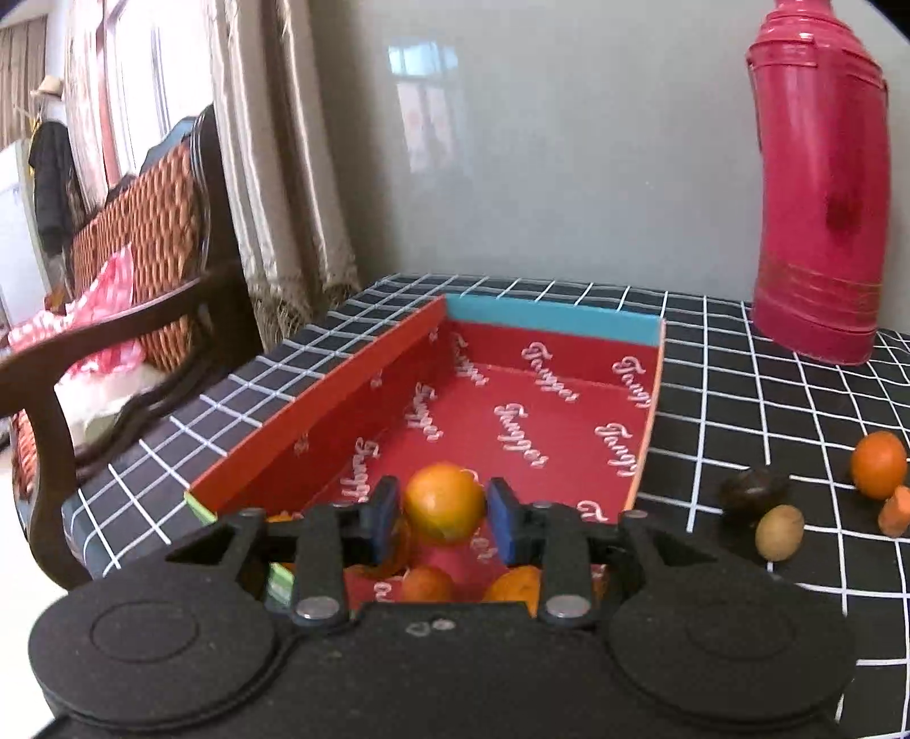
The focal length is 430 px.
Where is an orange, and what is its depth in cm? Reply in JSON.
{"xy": [445, 507], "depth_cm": 13.5}
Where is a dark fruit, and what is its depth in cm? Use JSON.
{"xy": [752, 492], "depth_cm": 15.5}
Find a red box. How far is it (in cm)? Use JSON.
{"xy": [319, 421], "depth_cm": 22.8}
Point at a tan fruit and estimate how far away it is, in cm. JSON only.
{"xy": [780, 532], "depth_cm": 13.7}
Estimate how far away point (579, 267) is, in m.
0.510
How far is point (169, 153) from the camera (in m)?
0.643
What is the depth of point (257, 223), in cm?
54.5
